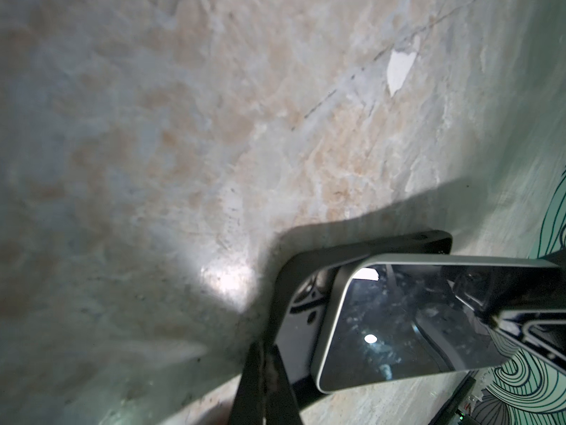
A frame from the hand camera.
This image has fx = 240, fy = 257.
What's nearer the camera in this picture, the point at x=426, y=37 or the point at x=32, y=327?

The point at x=32, y=327

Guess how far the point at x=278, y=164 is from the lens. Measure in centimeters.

7.8 cm

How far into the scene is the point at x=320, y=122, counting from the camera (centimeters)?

8.4 cm

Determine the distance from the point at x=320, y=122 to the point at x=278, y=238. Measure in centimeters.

4.1 cm

